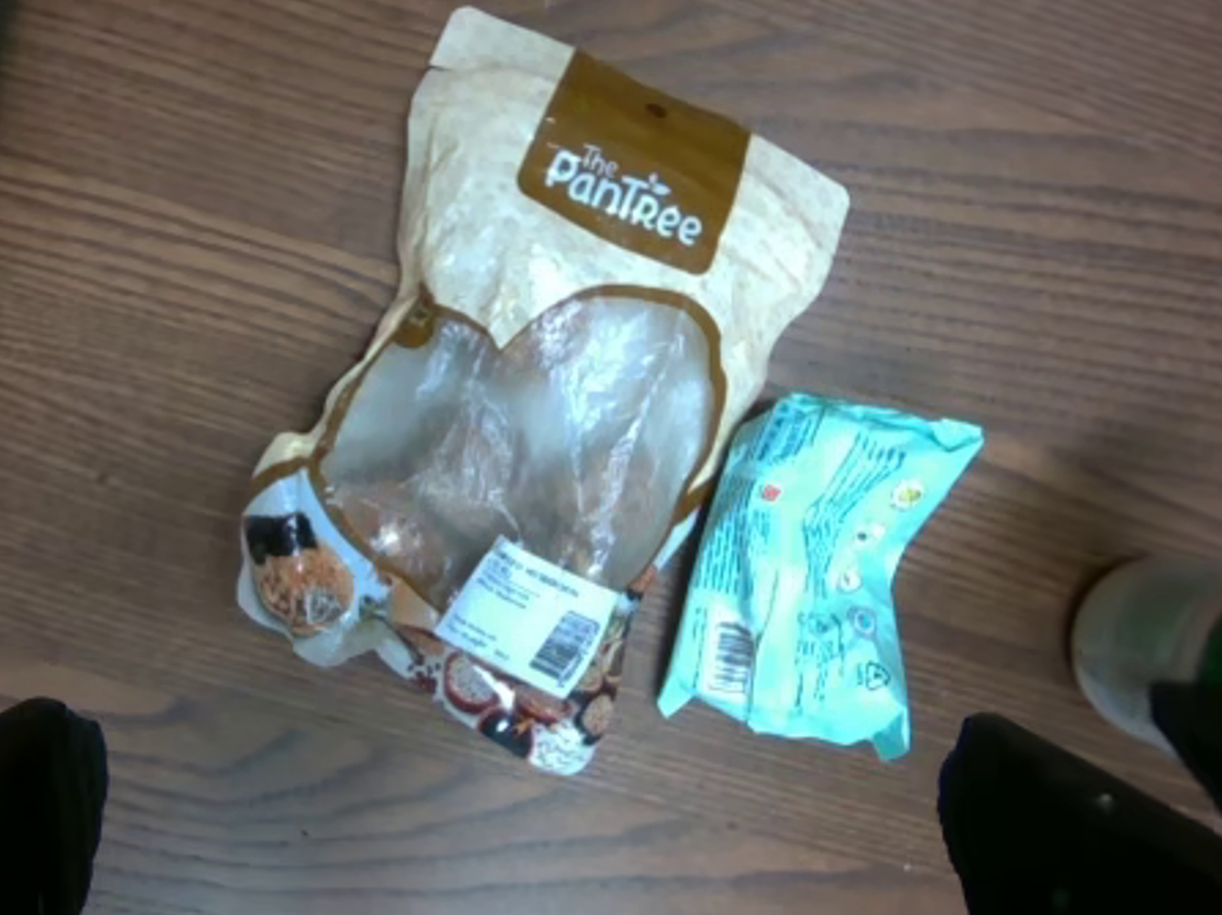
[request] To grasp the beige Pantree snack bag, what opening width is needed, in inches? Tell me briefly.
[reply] About 4.7 inches.
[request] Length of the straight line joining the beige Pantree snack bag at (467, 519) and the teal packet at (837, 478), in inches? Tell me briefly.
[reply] ~4.7 inches
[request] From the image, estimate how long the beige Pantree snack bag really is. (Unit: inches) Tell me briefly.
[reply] Somewhere around 8.3 inches.
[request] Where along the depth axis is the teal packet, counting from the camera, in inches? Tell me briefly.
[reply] Around 11.3 inches.
